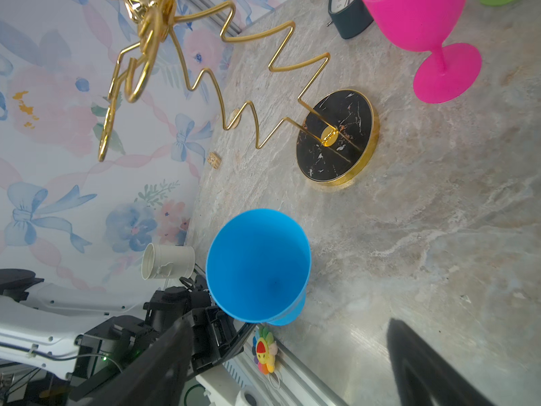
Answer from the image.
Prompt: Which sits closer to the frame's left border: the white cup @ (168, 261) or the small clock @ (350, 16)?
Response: The white cup

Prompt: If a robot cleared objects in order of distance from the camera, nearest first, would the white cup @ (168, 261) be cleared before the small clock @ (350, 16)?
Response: No

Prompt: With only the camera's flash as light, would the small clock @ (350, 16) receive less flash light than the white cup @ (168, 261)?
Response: No

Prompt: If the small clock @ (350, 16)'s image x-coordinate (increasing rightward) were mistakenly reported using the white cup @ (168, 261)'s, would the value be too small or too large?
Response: Too small

